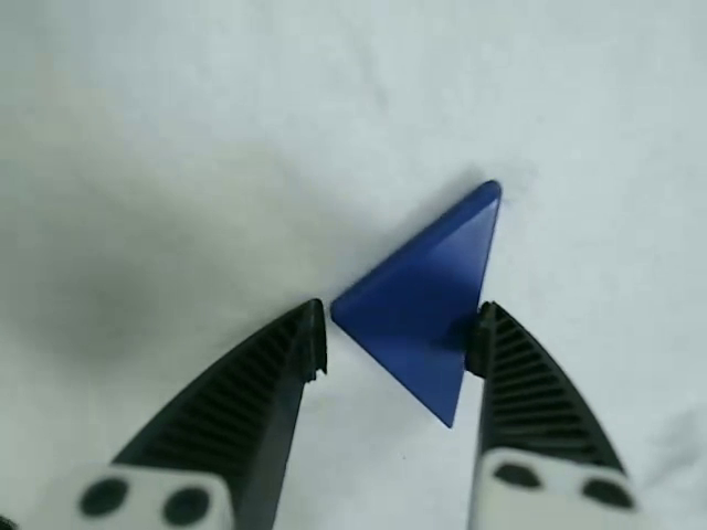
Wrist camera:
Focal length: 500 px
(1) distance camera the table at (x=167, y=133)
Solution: 122 mm.
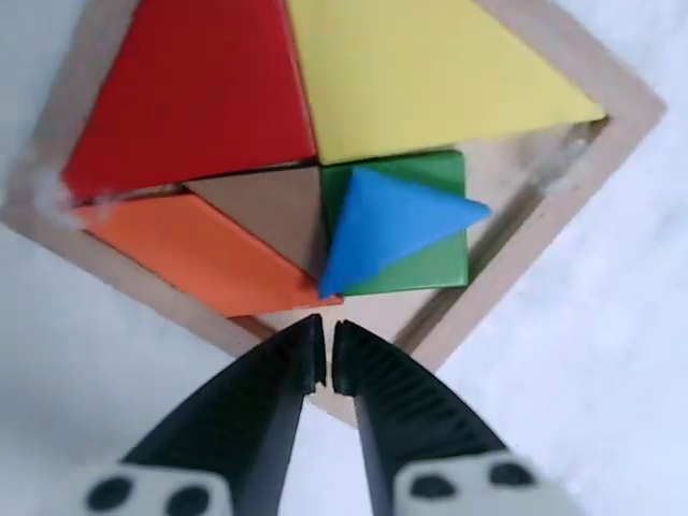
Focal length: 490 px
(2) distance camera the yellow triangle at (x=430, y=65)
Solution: 114 mm.
